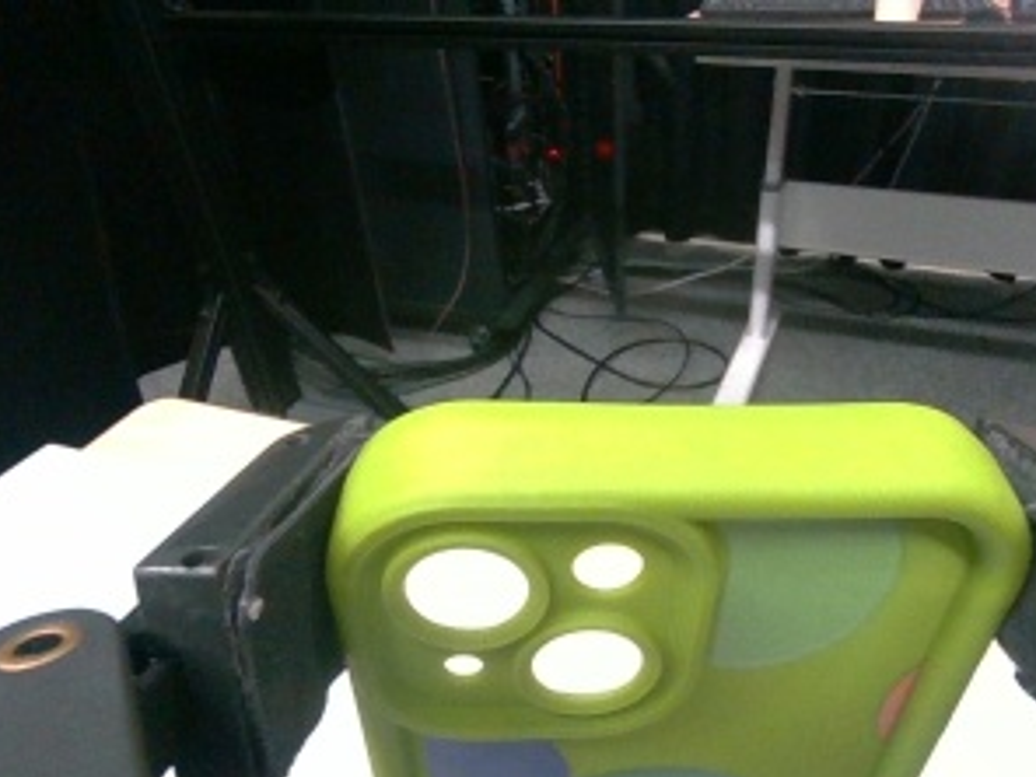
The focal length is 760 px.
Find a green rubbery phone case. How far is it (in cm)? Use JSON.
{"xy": [670, 600], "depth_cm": 7.8}
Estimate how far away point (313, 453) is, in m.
0.082
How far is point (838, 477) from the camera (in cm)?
7.4
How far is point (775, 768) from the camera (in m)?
0.095
